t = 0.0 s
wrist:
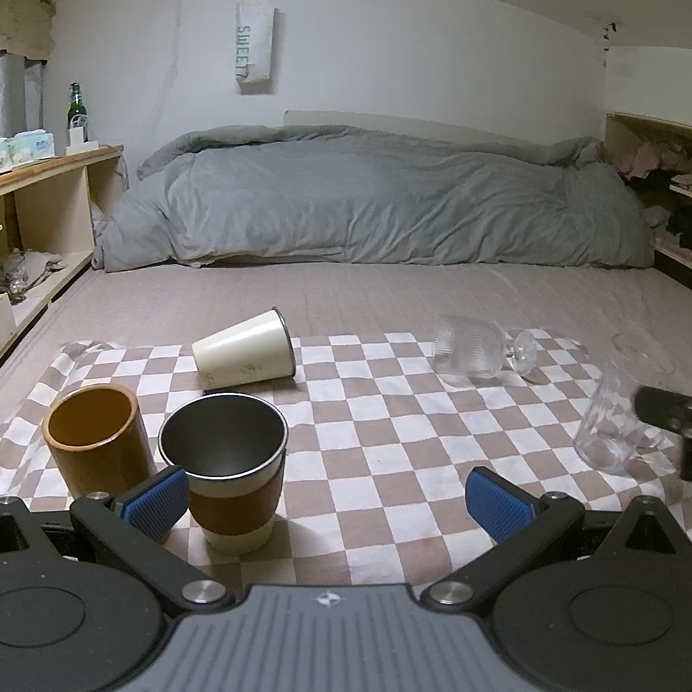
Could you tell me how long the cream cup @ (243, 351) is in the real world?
106 millimetres

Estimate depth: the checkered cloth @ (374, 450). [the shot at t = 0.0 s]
398 millimetres

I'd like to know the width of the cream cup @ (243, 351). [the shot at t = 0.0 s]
68 millimetres

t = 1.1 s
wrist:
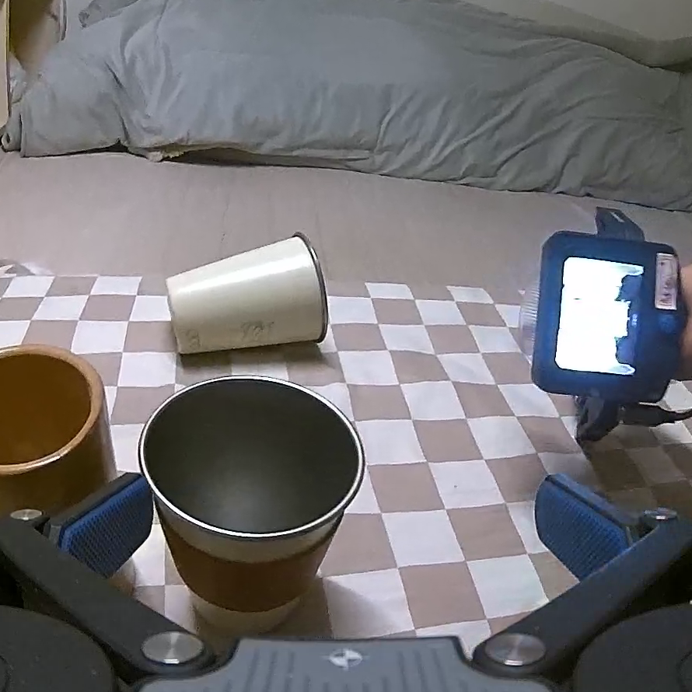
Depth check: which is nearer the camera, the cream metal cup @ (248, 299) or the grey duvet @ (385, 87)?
the cream metal cup

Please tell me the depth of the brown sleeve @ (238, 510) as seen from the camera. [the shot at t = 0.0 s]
252 millimetres

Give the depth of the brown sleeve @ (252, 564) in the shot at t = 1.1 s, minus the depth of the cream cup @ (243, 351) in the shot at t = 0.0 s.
-247 millimetres

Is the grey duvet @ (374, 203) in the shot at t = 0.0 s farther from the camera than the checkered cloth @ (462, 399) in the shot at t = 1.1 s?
yes

